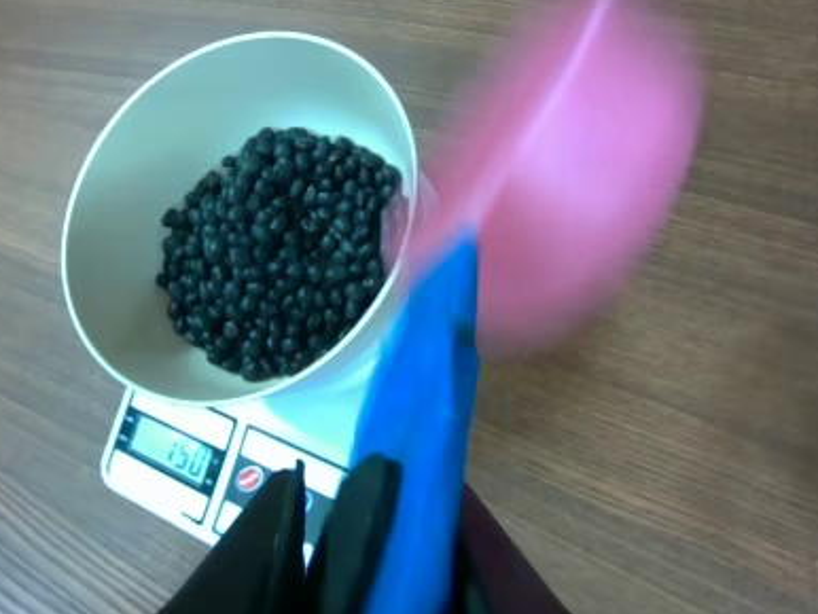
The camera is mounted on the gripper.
TCP to the bowl @ [259, 81], side/vertical/depth components?
Answer: 2 inches left, 0 inches up, 10 inches forward
What's the sideways correction so the jaws line up with the scale @ [193, 456]?
Answer: 4 inches left
Tell me whether the jaws would still fall short of the scale @ [193, 456] once pushed 10 inches along their axis.
Answer: no
